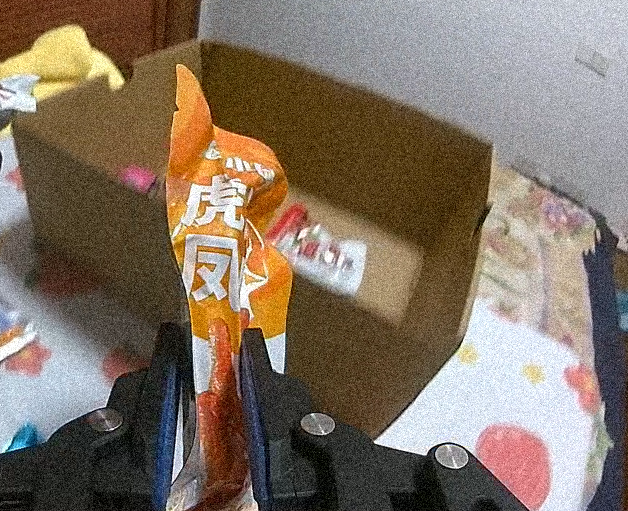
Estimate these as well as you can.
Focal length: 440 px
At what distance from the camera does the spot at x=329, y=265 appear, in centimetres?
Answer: 35.5 cm
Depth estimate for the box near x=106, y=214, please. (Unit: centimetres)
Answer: 23.4 cm
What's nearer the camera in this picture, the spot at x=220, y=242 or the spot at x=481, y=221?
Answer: the spot at x=220, y=242
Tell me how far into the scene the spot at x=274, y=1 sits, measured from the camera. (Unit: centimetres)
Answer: 191.3 cm
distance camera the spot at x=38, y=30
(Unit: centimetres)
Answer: 76.5 cm
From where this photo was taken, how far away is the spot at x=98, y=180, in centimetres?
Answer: 21.7 cm
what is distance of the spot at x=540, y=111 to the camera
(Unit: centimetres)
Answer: 174.2 cm
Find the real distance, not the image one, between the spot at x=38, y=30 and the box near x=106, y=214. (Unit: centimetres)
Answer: 87.6 cm
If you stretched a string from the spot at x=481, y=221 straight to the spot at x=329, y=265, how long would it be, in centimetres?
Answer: 13.1 cm
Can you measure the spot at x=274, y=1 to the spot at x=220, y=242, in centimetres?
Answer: 219.6 cm
